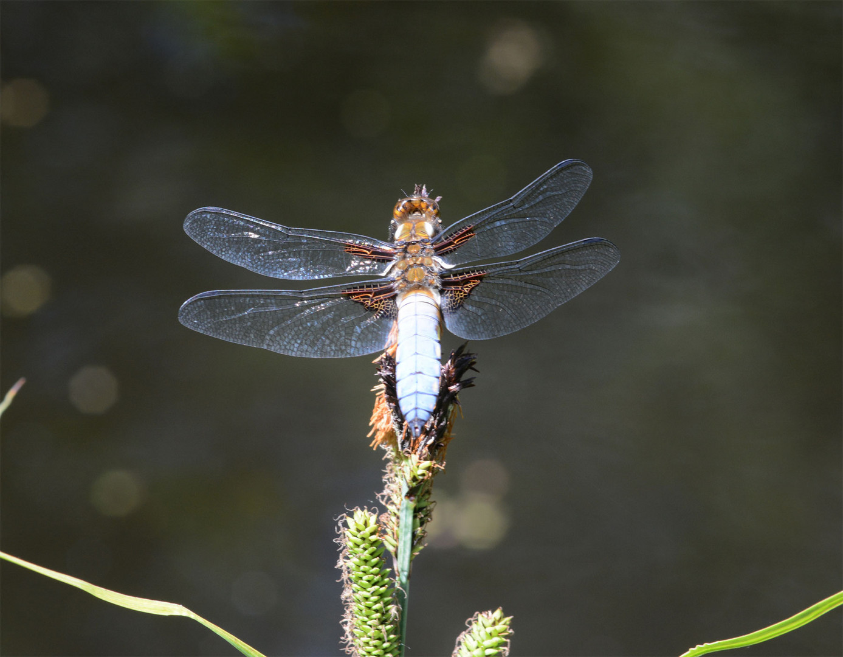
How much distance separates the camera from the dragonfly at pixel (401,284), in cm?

12.6

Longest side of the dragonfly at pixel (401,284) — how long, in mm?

71

